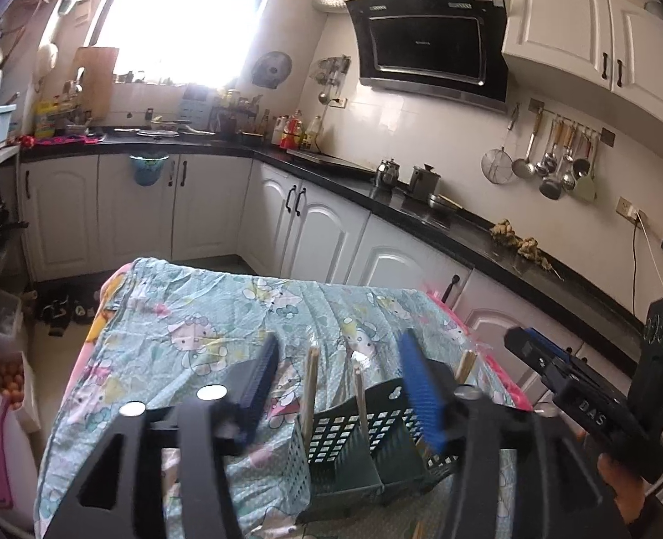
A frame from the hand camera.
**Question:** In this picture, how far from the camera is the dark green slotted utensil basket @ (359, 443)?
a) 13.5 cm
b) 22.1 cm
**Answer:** b) 22.1 cm

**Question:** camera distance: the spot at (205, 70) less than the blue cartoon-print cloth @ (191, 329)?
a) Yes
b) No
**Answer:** b) No

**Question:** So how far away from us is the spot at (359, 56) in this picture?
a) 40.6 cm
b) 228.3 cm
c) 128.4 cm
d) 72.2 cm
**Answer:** c) 128.4 cm

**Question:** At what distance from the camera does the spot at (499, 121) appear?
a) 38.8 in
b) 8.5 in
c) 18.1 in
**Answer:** a) 38.8 in

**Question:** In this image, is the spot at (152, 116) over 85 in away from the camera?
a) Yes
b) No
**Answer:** b) No

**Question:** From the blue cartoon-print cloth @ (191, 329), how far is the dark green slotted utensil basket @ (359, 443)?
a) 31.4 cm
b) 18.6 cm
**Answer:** a) 31.4 cm

